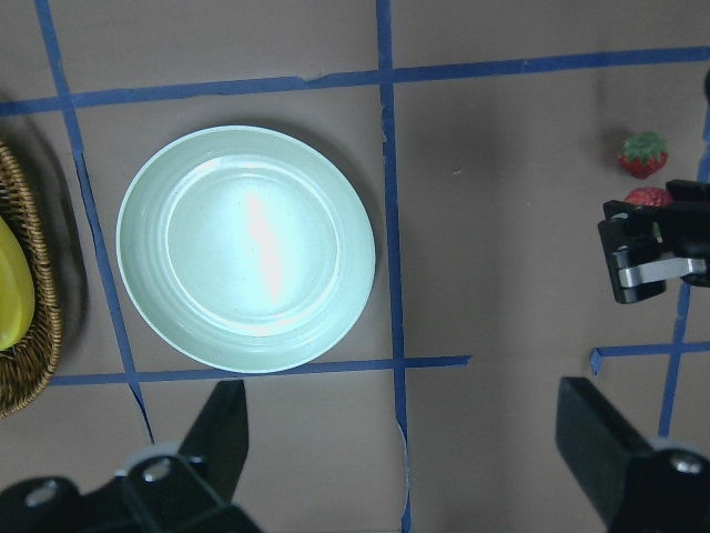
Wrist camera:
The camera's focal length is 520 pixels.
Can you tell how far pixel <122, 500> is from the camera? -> 0.093 m.
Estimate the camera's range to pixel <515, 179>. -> 0.397 m.
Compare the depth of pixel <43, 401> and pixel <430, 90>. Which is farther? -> Pixel <43, 401>.
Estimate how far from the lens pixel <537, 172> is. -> 0.395 m.
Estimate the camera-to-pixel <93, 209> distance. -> 0.410 m.
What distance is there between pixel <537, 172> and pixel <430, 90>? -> 0.102 m.
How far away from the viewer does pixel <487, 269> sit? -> 0.422 m.
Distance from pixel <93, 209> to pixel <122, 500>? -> 0.370 m.
